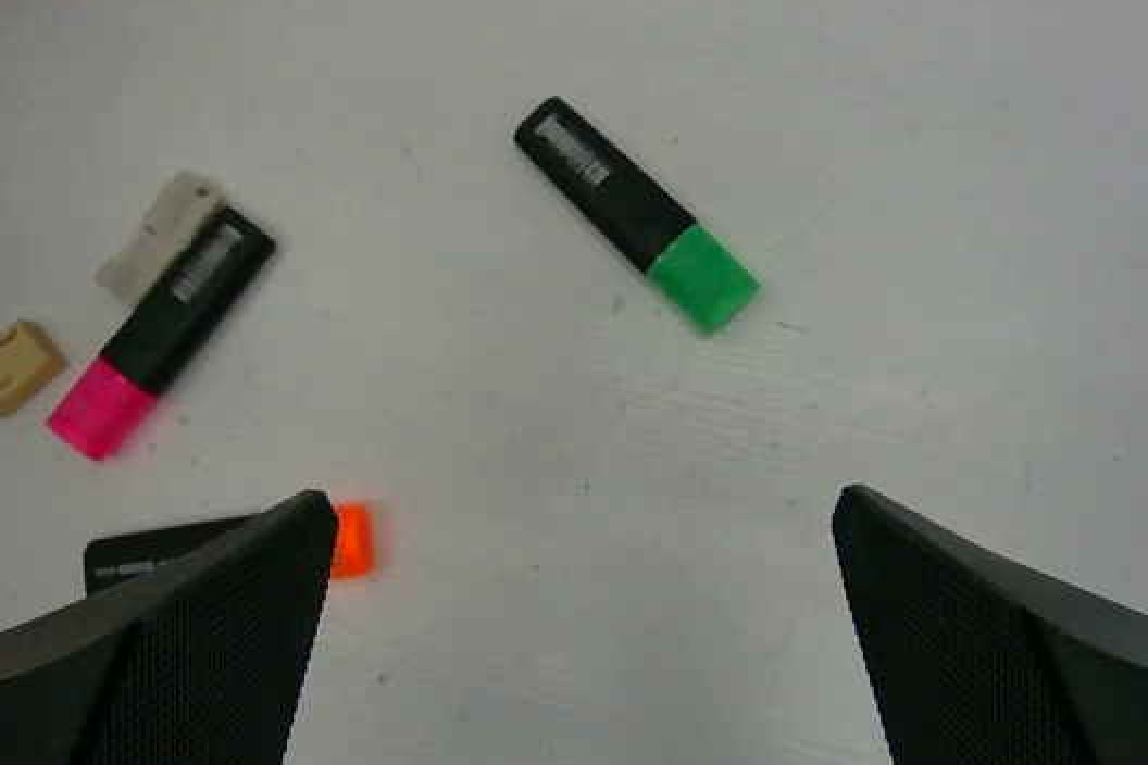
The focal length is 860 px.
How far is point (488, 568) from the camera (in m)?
0.308
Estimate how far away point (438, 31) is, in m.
0.331
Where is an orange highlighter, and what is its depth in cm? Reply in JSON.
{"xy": [355, 542], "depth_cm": 29.8}
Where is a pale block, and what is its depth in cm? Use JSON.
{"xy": [157, 227], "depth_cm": 32.0}
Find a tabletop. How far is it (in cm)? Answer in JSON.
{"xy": [1009, 92], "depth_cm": 31.2}
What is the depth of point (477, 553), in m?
0.309
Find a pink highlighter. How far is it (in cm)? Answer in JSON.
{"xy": [166, 335], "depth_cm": 31.1}
